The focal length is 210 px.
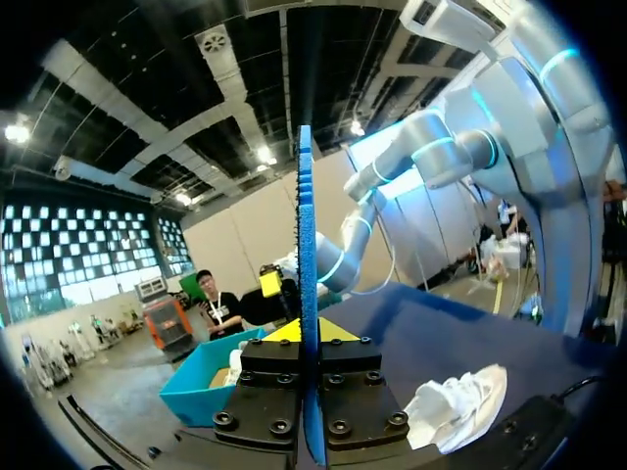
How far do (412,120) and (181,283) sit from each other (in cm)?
749.1

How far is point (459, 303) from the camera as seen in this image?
529mm

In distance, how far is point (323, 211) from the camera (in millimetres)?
2272

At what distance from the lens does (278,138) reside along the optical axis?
19.669ft

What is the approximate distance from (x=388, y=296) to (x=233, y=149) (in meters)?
6.39

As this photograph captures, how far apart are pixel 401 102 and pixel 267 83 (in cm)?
420.2

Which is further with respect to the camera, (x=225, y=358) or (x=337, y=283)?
(x=225, y=358)

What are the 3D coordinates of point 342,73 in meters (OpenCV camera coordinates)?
(0.794, -4.297, 4.055)

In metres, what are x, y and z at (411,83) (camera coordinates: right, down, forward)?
(3.045, -4.745, 4.404)

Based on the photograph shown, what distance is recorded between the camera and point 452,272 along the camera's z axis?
2.22 metres

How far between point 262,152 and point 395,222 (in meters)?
5.17

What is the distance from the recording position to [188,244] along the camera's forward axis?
2519 millimetres

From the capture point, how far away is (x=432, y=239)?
226.0 centimetres

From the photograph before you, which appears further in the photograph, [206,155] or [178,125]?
[206,155]

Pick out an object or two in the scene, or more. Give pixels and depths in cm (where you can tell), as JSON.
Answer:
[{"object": "shoe", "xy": [456, 405]}, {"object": "insole", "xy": [305, 244], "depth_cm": 9.0}]

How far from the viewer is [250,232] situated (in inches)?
96.51

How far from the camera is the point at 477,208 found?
2199 mm

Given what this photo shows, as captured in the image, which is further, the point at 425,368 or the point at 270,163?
the point at 270,163
